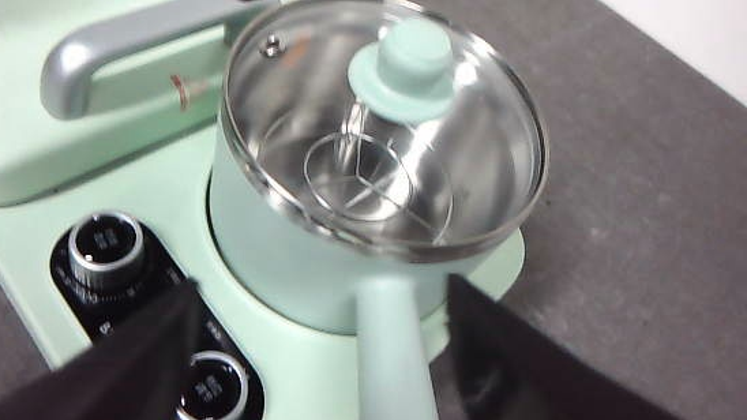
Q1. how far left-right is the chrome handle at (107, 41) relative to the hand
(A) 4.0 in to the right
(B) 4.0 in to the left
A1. (B)

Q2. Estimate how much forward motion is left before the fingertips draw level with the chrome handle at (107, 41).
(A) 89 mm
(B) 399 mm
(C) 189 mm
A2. (C)

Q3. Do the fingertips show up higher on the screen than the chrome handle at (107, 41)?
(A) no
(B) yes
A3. (A)

